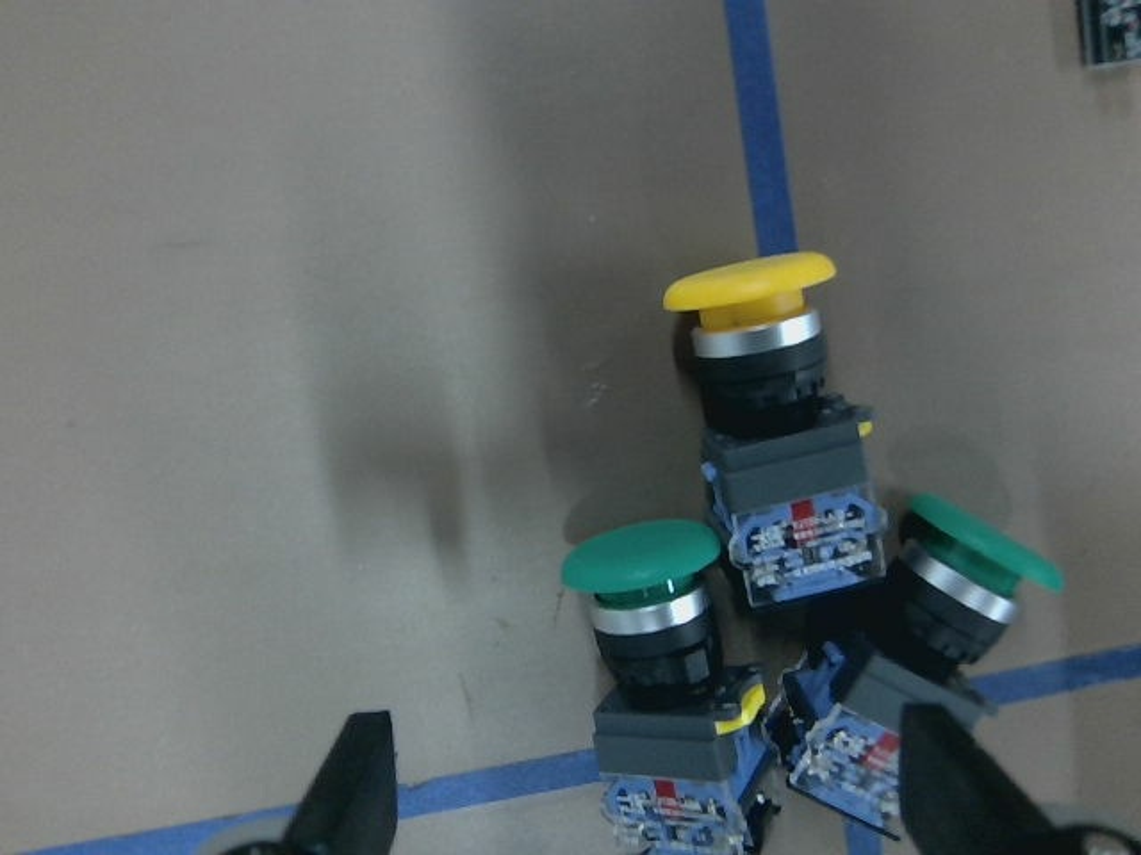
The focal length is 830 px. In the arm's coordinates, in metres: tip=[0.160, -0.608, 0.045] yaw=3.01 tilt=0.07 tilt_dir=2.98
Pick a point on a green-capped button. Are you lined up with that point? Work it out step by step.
Green-capped button: at (972, 547)
Going straight down, the gripper lands at: (620, 665)
Offset right in the picture: about 0.079 m
Offset up in the picture: about 0.026 m
Picture right, in the arm's axes = (cos(yaw), sin(yaw)) = (cos(3.01), sin(3.01)) = (-0.991, 0.131)
Picture up, in the arm's axes = (-sin(yaw), cos(yaw)) = (-0.131, -0.991)
Move = offset right * picture right + offset up * picture up = 0.079 * (-0.991, 0.131) + 0.026 * (-0.131, -0.991) = (-0.082, -0.015) m
New position = tip + move = (0.160, -0.608) + (-0.082, -0.015) = (0.078, -0.623) m
Length of the move = sqrt((-0.082)^2 + (-0.015)^2) = 0.083 m
Lined up (within 0.02 m)? 0.083 >= 0.02, so no
